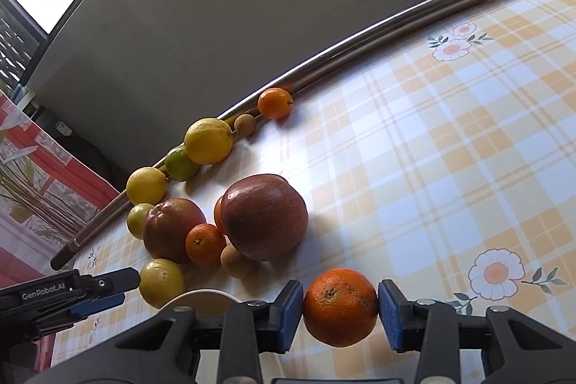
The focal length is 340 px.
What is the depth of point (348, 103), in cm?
32.7
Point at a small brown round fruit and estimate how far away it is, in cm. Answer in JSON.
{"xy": [238, 266], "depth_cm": 25.2}
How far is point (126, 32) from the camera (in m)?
1.09
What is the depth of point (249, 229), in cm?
21.8
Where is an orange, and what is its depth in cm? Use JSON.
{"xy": [341, 301], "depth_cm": 13.0}
